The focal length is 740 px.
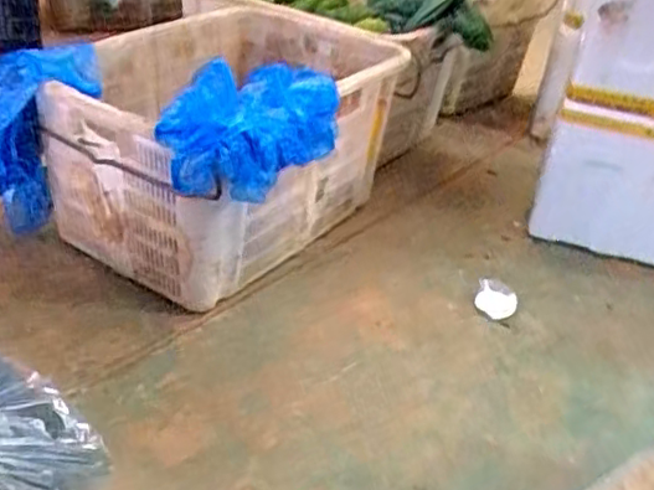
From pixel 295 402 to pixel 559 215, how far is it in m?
0.798

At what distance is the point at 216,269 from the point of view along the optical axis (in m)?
1.208

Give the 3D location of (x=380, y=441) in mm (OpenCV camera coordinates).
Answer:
(77, 287, 1095)

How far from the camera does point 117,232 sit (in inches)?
48.64

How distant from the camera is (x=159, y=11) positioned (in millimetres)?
2230

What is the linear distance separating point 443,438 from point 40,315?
0.686 m

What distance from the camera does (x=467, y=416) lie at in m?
1.174

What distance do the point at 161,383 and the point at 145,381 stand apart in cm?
2.6

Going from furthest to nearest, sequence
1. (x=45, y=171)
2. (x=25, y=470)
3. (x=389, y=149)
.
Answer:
(x=389, y=149), (x=45, y=171), (x=25, y=470)

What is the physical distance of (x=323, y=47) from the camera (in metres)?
1.660

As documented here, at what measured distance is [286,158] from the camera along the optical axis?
1.186 m

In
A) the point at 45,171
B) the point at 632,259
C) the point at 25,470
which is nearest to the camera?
the point at 25,470

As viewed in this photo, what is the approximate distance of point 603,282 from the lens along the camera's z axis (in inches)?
62.01

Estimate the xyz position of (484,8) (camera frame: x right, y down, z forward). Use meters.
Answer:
(0.441, -0.667, 2.117)

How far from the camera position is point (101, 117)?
113.1 cm

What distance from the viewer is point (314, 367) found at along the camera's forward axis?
121.0cm

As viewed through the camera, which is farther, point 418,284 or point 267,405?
point 418,284

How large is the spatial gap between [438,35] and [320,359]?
884 mm

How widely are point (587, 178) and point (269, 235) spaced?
703 mm

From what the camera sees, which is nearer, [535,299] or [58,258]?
[58,258]

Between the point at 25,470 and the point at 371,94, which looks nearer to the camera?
the point at 25,470

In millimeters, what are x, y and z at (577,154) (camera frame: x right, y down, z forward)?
(513, -187, 1568)

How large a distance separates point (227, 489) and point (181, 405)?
0.531 feet
